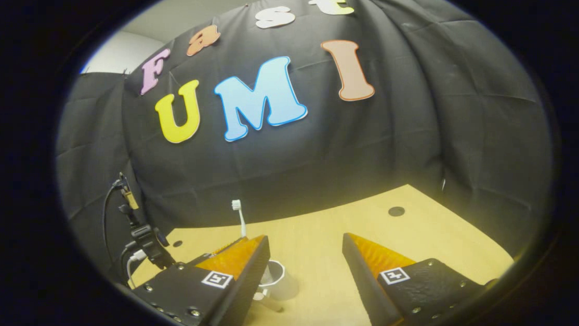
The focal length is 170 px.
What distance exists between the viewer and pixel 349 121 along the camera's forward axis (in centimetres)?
57.7

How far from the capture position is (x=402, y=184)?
582 mm

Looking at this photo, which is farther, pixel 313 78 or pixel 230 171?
pixel 230 171

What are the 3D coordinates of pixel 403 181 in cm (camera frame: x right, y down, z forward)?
(47.4, 8.8, 57.9)

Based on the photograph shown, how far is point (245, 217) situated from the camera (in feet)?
2.284

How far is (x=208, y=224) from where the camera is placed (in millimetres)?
734

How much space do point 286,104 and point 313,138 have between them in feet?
0.592

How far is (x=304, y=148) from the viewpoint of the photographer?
2.012 feet

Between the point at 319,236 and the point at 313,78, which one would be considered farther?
the point at 313,78

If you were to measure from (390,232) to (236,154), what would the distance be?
0.630 m

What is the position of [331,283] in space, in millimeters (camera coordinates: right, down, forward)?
(79, 282, 249)

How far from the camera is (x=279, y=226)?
0.539 meters

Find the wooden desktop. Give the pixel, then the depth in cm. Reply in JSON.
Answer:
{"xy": [324, 233], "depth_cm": 43.1}

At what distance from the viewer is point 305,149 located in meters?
0.614

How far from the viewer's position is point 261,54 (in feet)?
1.983

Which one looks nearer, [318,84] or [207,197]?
[318,84]

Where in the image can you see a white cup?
[278,281]

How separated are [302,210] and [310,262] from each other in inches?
12.60

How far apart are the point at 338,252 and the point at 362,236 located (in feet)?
0.266
